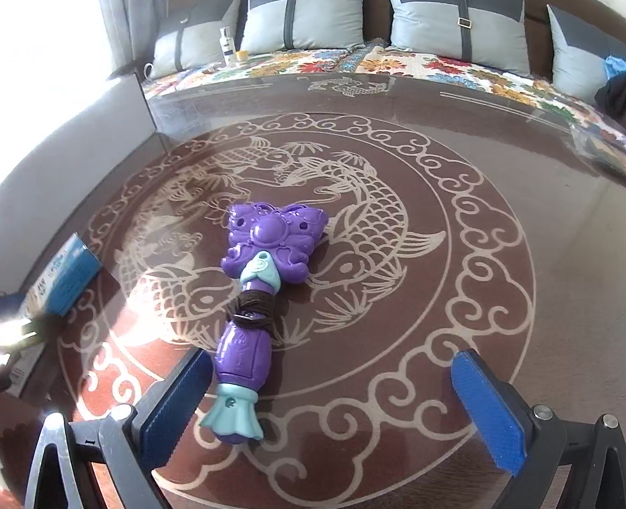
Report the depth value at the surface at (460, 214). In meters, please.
About 0.160 meters from the camera.
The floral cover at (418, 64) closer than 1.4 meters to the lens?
Yep.
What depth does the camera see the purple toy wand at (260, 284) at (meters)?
Its depth is about 0.124 meters.
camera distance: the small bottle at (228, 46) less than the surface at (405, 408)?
Nope.
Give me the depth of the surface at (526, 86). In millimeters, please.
Roughly 608 millimeters.
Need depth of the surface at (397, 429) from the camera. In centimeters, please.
Roughly 9.1 centimeters from the viewpoint.
